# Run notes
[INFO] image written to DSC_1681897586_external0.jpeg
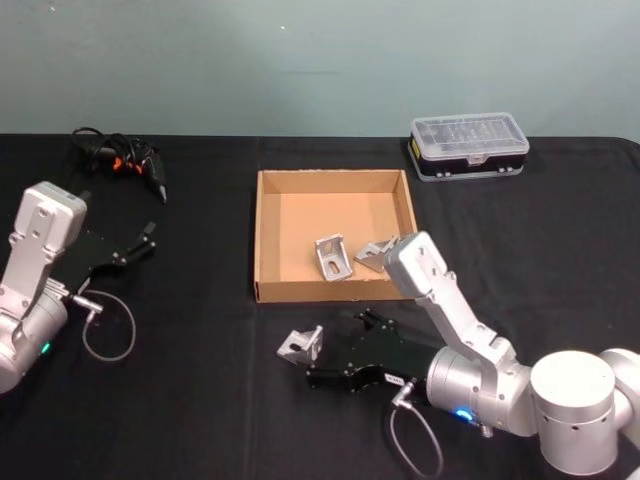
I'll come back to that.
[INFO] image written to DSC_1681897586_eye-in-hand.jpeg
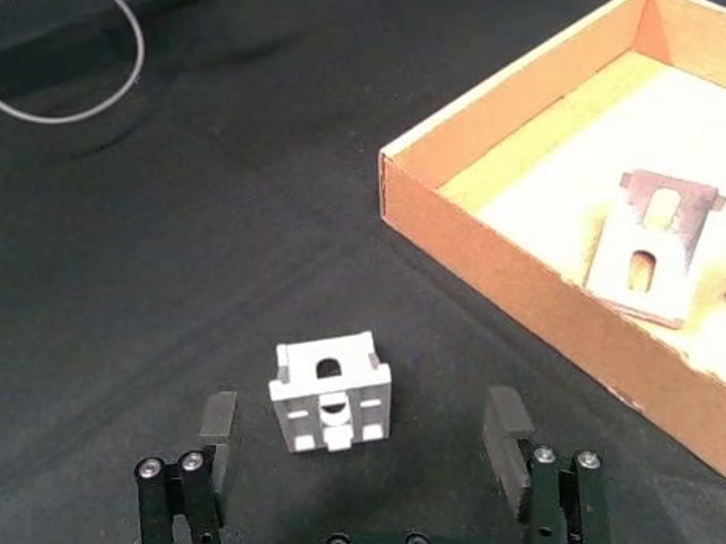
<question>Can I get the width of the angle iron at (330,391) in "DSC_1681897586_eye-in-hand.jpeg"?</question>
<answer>It's about 0.035 metres across.</answer>
